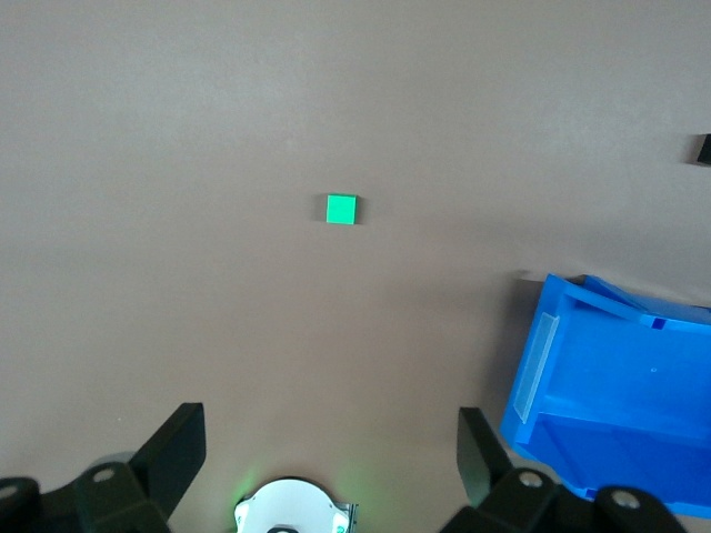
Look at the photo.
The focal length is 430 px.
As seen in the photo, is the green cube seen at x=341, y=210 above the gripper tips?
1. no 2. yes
2. yes
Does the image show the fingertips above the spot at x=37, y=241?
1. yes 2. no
2. no
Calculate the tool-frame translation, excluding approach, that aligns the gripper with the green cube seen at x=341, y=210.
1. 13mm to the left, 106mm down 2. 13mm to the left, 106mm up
2. 13mm to the left, 106mm up
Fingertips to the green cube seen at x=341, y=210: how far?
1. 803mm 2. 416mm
2. 416mm
